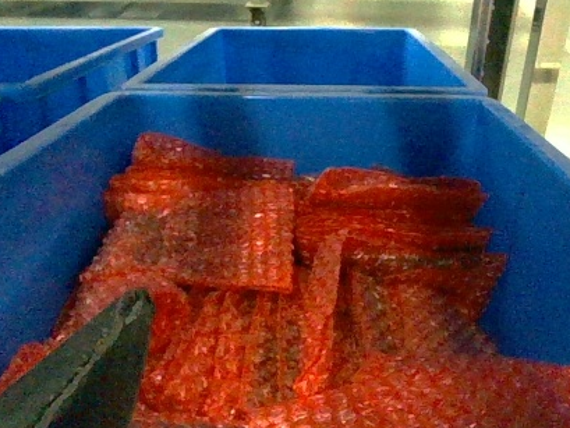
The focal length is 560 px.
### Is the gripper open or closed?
Can't tell; only one finger is clearly visible.

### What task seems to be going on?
The gripper seems to be picking or placing red bubble-wrap pouches in a blue bin.

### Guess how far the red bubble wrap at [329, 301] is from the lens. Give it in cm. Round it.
33 centimetres

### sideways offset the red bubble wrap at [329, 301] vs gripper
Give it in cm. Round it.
left: 1 centimetre

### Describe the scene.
Several blue plastic bins stand close together, and the nearest one holds a pile of red bubble-wrap pouches. A dark gripper finger reaches in from the lower left. The bin directly behind looks empty from this angle, with pale, blurry surroundings beyond it.

